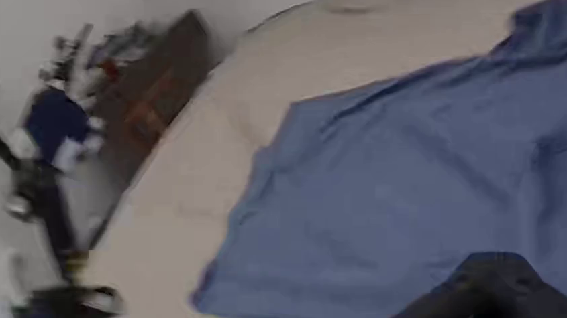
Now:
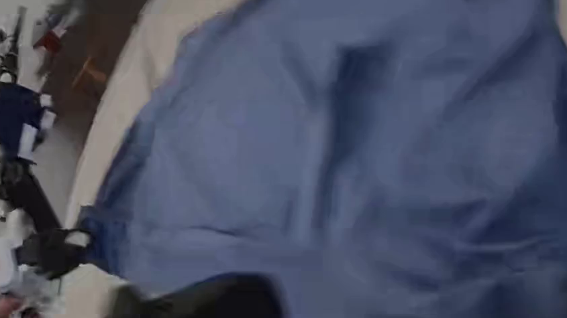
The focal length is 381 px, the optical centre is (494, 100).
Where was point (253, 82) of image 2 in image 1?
[414, 151]
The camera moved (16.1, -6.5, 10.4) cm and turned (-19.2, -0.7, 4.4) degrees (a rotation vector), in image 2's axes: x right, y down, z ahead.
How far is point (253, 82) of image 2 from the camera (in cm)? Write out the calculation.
Match in image 1: (414, 151)
Lens distortion: too large to triangulate
Estimated depth ≈ 35.2 cm
